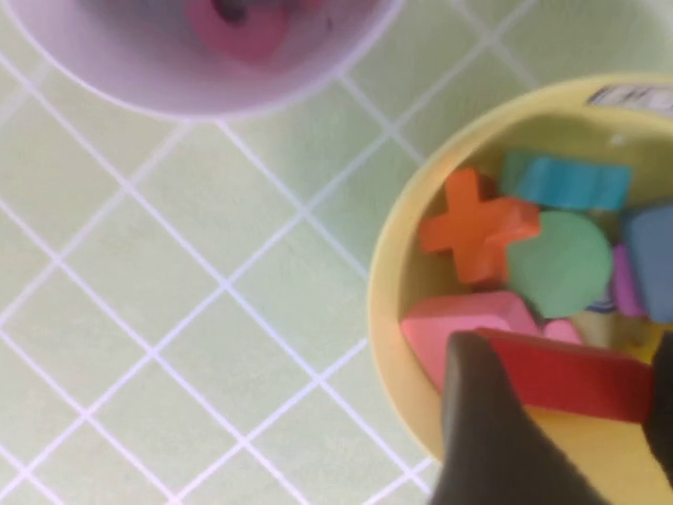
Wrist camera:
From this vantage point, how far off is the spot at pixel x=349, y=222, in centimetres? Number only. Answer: 22
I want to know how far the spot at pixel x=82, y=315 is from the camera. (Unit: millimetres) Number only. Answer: 244
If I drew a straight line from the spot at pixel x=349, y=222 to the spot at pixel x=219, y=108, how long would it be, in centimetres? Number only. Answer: 7
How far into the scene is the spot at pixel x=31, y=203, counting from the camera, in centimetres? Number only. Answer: 24
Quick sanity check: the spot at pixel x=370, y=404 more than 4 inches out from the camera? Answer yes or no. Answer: yes
